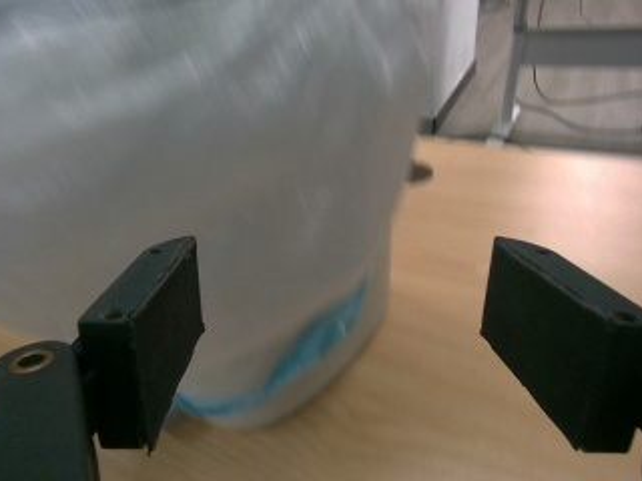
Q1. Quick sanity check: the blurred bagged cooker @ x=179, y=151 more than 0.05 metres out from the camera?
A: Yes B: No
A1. A

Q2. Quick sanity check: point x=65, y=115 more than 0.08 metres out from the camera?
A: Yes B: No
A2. A

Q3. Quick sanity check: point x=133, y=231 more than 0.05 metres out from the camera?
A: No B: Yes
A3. B

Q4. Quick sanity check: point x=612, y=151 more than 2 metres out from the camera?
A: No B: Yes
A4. A

